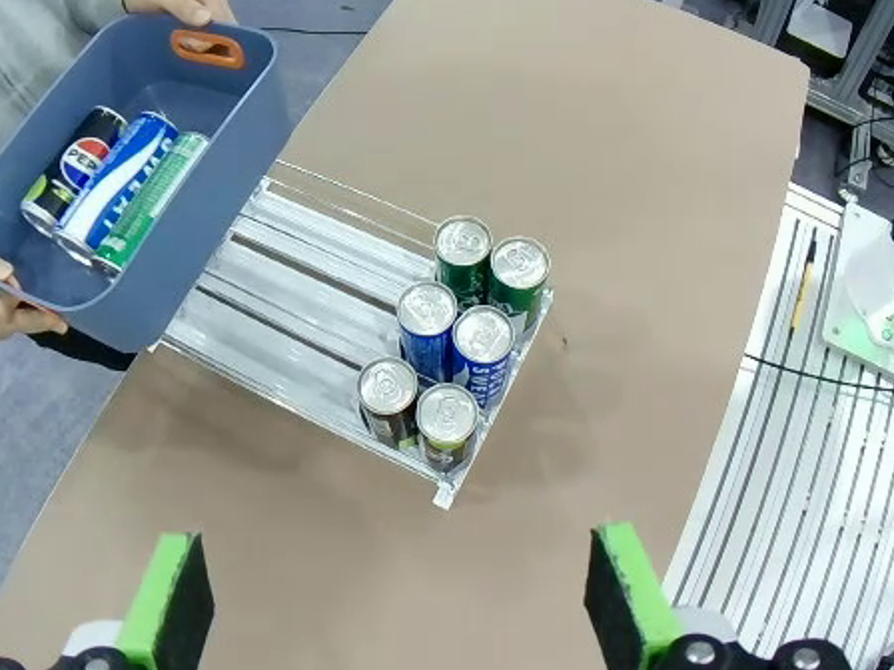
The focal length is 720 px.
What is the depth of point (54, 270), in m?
0.606
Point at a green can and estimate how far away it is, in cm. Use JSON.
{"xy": [461, 238], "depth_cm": 63.1}
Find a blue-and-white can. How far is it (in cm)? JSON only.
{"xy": [142, 148], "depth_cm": 59.2}
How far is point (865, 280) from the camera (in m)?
0.824
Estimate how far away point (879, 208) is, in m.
1.798
